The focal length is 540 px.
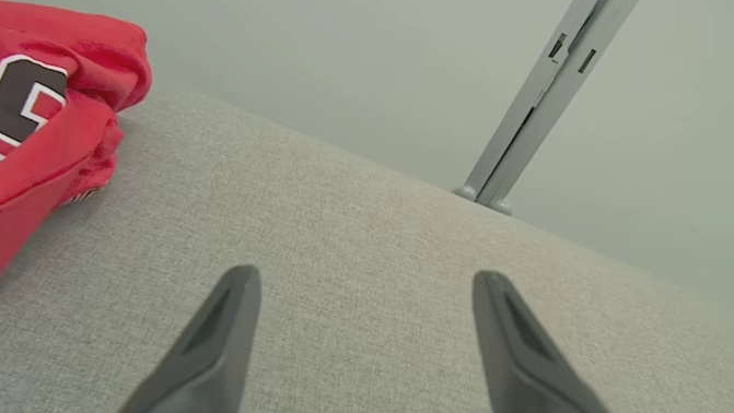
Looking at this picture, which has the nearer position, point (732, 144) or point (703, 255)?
point (732, 144)

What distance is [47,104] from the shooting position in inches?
8.88

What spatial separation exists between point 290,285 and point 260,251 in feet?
0.09

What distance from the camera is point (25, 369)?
191 millimetres

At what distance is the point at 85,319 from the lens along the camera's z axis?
0.717 ft

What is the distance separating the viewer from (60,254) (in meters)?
0.24

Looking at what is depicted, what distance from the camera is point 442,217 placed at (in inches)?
17.14

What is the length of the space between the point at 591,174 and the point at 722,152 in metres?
0.20

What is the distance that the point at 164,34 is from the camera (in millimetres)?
777

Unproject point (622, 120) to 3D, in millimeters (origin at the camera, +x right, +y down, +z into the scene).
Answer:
(387, -129, 835)

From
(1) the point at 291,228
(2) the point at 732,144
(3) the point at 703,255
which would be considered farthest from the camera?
(3) the point at 703,255

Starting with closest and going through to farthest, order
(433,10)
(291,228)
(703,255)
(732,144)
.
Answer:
(291,228) < (433,10) < (732,144) < (703,255)

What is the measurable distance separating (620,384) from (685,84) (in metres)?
0.63

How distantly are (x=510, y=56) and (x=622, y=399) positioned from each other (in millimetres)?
577

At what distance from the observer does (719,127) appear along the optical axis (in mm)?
838

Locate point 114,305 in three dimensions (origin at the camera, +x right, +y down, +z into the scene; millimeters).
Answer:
(-113, 44, 231)

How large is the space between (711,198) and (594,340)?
677 millimetres

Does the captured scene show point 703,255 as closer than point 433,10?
No

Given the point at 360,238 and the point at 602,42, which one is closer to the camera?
the point at 360,238

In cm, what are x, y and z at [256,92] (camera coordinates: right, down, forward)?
(-16.7, -17.0, 81.8)

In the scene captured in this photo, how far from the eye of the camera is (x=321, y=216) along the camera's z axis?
1.175 feet

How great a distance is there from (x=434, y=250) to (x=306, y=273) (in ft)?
0.38

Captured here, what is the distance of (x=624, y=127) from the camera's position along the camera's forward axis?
0.84m
